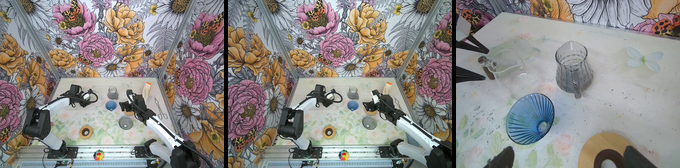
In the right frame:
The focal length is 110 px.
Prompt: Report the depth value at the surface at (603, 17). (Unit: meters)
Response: Seen from the camera, the surface at (603, 17) lies at a depth of 0.473 meters.

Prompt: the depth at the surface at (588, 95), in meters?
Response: Looking through the camera, the surface at (588, 95) is about 0.311 meters away.

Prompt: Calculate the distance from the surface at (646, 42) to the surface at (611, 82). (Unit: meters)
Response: The straight-line distance between the surface at (646, 42) and the surface at (611, 82) is 0.199 meters.

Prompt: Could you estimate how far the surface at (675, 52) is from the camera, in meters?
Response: The image puts the surface at (675, 52) at a depth of 0.345 meters.

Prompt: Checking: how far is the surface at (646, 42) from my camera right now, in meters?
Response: In this image, the depth of the surface at (646, 42) is roughly 0.382 meters.

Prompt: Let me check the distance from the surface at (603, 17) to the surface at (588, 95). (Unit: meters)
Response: The vector from the surface at (603, 17) to the surface at (588, 95) has a length of 0.341 meters.

